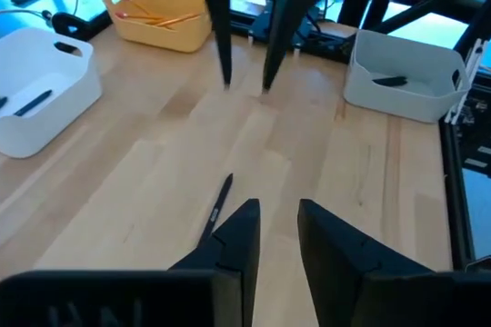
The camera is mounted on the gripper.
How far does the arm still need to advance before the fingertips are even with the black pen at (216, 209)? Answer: Roughly 254 mm
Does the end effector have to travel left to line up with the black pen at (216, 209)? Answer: Yes
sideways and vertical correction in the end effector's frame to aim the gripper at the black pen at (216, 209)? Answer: 57 mm to the left / 133 mm down
